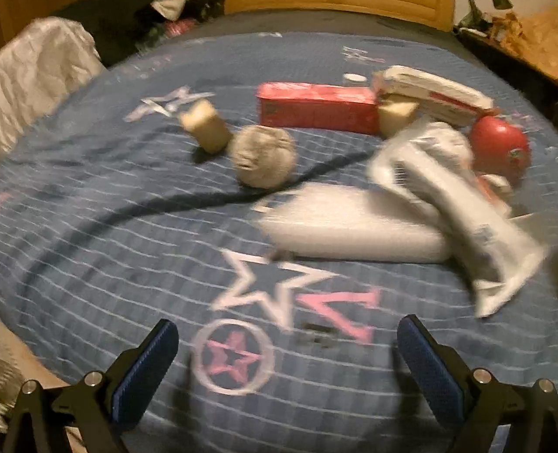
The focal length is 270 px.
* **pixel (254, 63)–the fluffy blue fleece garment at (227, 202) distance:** no fluffy blue fleece garment in view
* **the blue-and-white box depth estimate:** not in the image
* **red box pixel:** (316, 105)
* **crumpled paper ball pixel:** (262, 156)
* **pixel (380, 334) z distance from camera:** 12.5 cm
